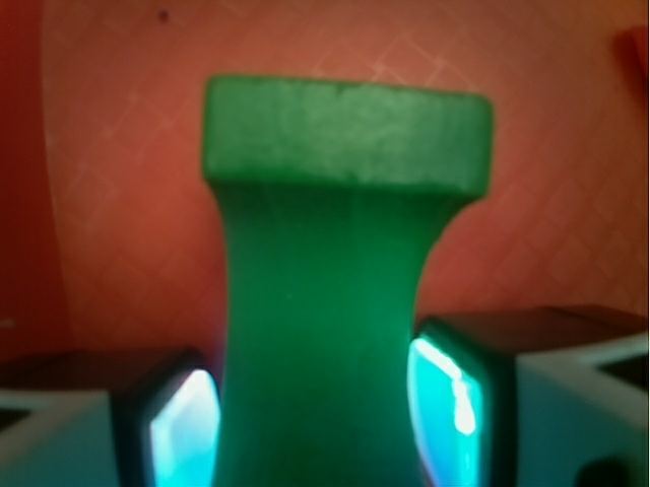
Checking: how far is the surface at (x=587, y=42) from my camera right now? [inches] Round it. 3 inches.
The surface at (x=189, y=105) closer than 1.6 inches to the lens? No.
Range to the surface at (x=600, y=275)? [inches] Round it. 3 inches.
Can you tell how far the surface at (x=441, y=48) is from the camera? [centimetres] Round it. 8 centimetres.
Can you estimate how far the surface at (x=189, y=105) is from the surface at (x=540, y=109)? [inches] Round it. 4 inches.
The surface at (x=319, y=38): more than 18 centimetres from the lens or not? No.
